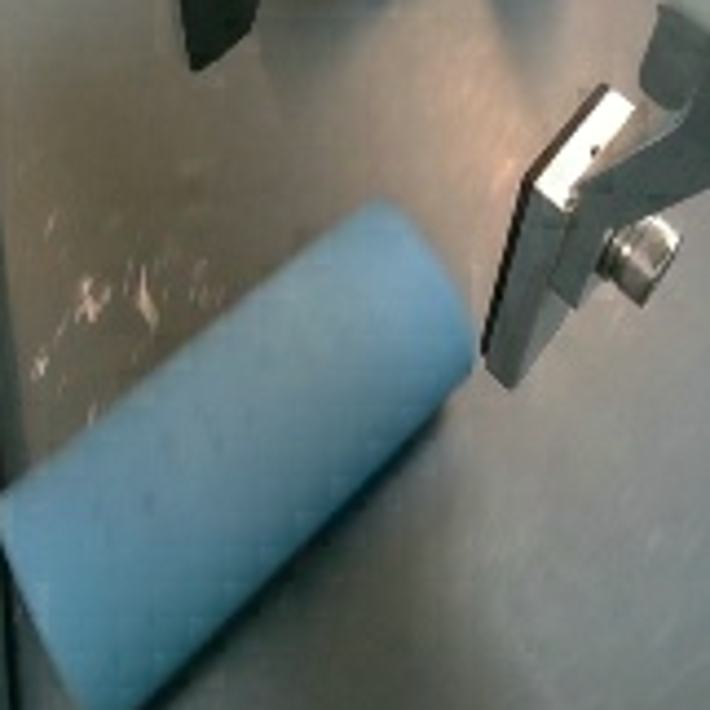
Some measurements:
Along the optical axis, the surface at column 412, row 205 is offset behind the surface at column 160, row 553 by 2.9 inches.
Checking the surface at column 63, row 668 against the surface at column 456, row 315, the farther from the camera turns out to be the surface at column 456, row 315.
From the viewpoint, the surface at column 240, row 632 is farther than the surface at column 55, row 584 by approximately 1.1 inches.
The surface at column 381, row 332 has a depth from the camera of 6.0 inches.
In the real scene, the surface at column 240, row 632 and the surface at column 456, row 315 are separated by 2.8 inches, point to point.
